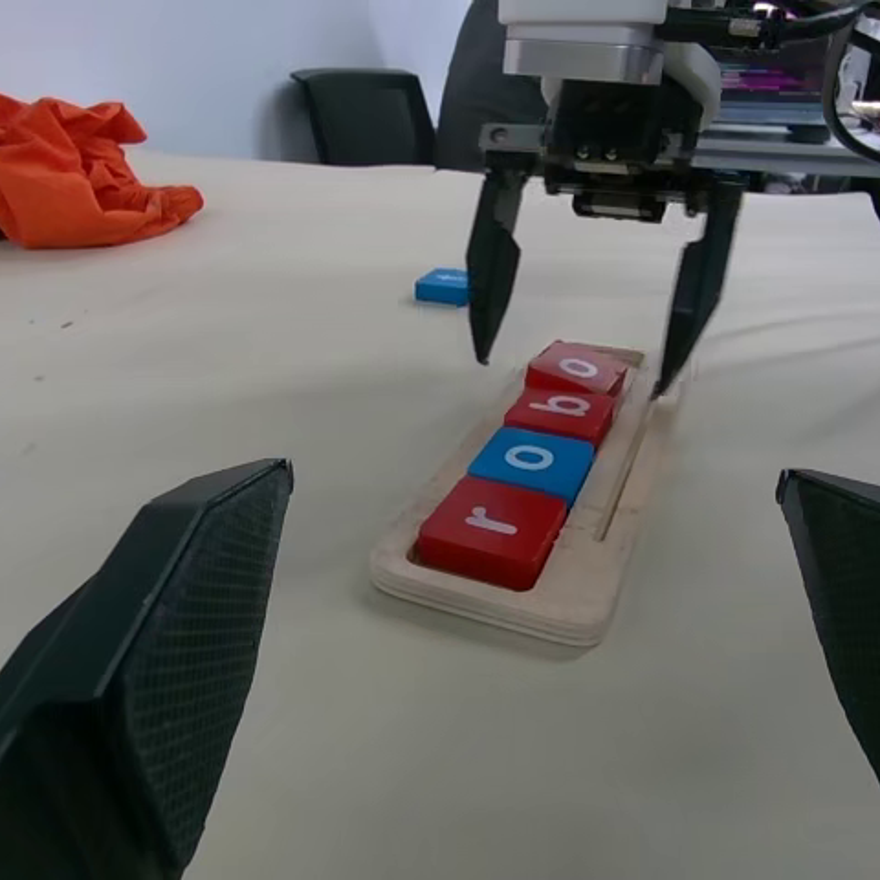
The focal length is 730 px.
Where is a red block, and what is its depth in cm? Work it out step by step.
Position in the image: (492, 532)
Edges: (431, 515), (551, 548)
Apparent size = sqrt((551 - 431)^2 + (548 - 515)^2) = 124 px
Real size: about 3.1 cm
Distance = focal length * real size / apparent size = 730 * 3.1 / 124 = 18.2 cm
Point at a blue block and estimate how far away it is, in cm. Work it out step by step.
Position in the image: (545, 462)
Edges: (484, 446), (585, 474)
Apparent size = sqrt((585 - 484)^2 + (474 - 446)^2) = 105 px
Real size: about 3.0 cm
Distance = focal length * real size / apparent size = 730 * 3.0 / 105 = 20.9 cm
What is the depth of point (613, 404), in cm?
23.3
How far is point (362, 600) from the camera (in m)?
0.173
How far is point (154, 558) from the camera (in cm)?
6.7
